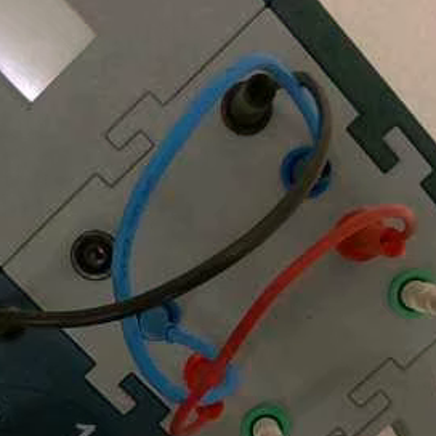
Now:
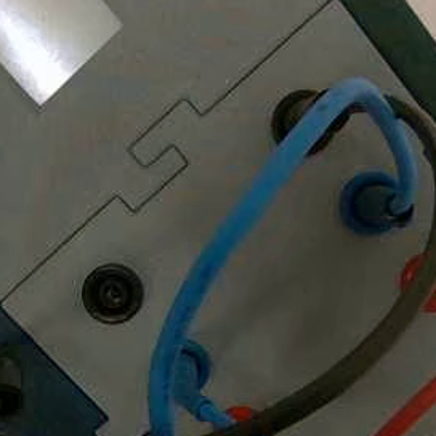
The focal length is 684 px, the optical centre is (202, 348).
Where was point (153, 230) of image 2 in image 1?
[127, 201]
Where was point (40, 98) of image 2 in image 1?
[31, 96]
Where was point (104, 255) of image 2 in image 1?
[88, 223]
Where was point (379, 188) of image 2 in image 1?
[311, 159]
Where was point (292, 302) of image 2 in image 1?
[246, 257]
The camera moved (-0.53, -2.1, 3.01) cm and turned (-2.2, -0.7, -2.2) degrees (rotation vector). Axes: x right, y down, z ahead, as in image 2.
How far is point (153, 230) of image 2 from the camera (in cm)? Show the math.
In image 1: (127, 201)
Lens distortion: small
With the camera's turn undone = (127, 201) rotated by (2.2, 0.7, 2.2) degrees = (141, 171)
Disparity in y = 171 − 230 = -59 px
Pixels from centre = 171 − 348 = -177 px
Depth = (focal length × move down − pixels from centre × move ahead) ÷ disparity = (684 × (-2.1) − (-177) × 3.01) ÷ (-59) = (-1436.4 − (-532.77)) ÷ (-59) = -903.63 ÷ (-59) = 15.3 cm
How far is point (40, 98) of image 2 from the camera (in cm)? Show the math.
In image 1: (31, 96)
Lens distortion: small
With the camera's turn undone = (31, 96) rotated by (2.2, 0.7, 2.2) degrees = (48, 60)
Disparity in y = 60 − 98 = -38 px
Pixels from centre = 60 − 348 = -288 px
Depth = (focal length × move down − pixels from centre × move ahead) ÷ disparity = (684 × (-2.1) − (-288) × 3.01) ÷ (-38) = (-1436.4 − (-866.88)) ÷ (-38) = -569.52 ÷ (-38) = 15.0 cm
